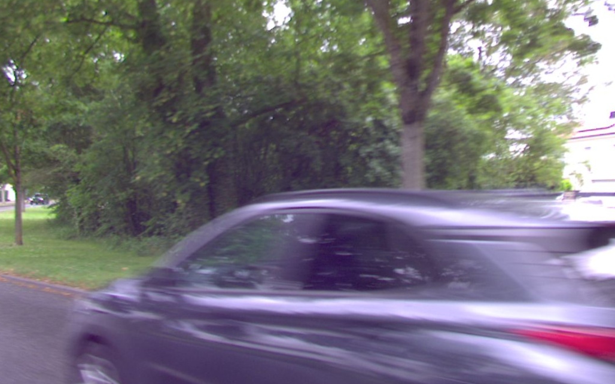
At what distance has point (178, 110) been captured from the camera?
1282 cm

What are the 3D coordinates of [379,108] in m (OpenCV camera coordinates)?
(1.53, -1.70, 12.41)

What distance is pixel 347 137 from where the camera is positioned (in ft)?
54.8

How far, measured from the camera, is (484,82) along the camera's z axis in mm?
11639

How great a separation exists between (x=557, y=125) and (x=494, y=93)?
4038mm

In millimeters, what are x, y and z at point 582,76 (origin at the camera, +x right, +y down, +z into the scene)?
(9574, -3904, 20008)

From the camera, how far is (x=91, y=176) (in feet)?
73.3

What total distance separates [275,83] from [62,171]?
47.0 feet

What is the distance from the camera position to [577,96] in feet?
63.6

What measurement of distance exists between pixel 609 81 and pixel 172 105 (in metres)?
14.9

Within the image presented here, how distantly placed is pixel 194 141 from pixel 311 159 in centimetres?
301

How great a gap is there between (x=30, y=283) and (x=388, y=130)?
8332 mm

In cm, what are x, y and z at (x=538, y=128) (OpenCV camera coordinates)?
(593, -158, 1484)

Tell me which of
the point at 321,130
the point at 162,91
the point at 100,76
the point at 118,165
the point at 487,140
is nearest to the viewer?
the point at 162,91

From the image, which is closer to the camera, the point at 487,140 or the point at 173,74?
the point at 173,74

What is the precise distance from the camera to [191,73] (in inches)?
639

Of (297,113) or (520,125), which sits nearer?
(520,125)

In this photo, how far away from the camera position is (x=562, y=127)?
1389cm

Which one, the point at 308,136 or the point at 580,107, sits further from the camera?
the point at 580,107

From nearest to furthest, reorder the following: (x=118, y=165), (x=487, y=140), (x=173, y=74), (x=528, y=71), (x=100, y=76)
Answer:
(x=173, y=74), (x=487, y=140), (x=100, y=76), (x=528, y=71), (x=118, y=165)

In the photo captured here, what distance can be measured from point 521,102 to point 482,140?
199 cm

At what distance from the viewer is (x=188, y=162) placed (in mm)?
14423

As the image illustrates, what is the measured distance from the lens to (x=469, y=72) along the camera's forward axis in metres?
11.3
